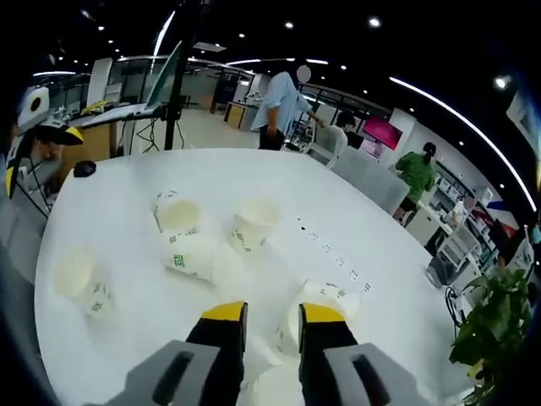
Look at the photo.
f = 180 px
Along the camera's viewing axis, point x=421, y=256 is 0.553m out.
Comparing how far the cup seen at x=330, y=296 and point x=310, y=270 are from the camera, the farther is point x=310, y=270.
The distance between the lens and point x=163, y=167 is 0.445m.
